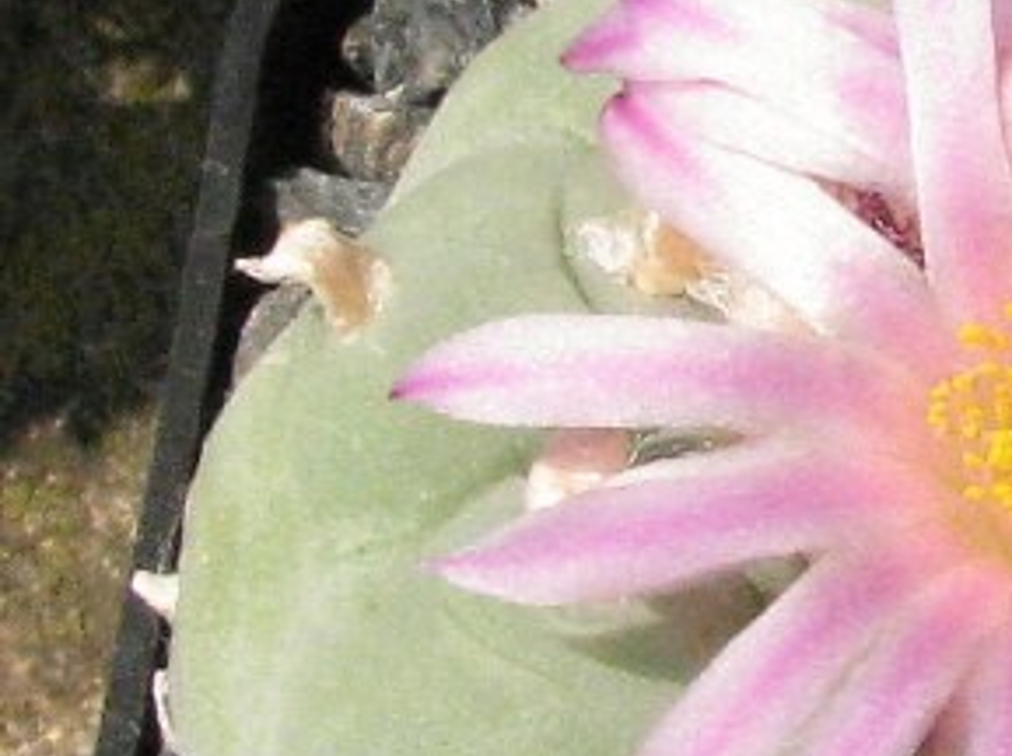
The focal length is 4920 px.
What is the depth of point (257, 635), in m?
0.177
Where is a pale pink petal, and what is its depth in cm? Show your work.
Position in the image: (646, 376)
Opposite edges: (407, 372), (887, 383)
Span in the image = sqrt((887 - 407)**2 + (383 - 372)**2) = 480 px
True span ~ 1.6 cm
Depth = focal length * true span / span in the image = 4920 * 1.6 / 480 = 16.4 cm
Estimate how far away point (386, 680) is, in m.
0.173
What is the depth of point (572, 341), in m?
0.160
